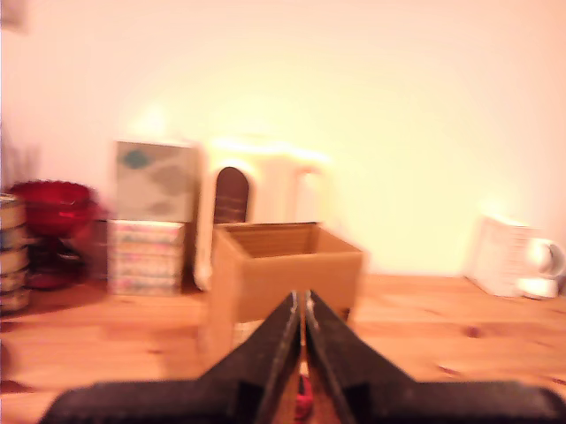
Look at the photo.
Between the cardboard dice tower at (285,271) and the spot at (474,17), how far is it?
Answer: Best guess: 23.3 in.
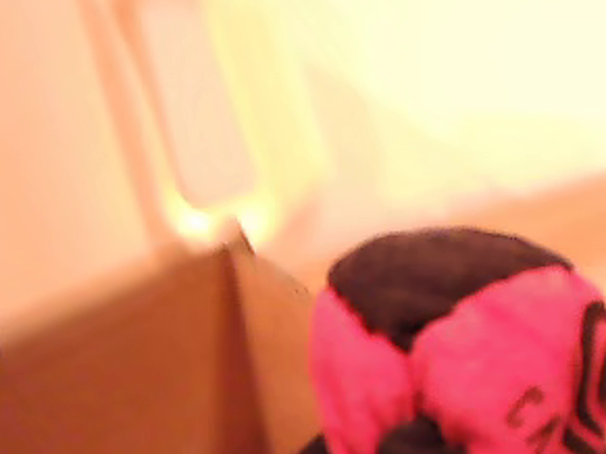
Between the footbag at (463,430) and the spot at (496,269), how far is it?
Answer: Best guess: 0.7 in.
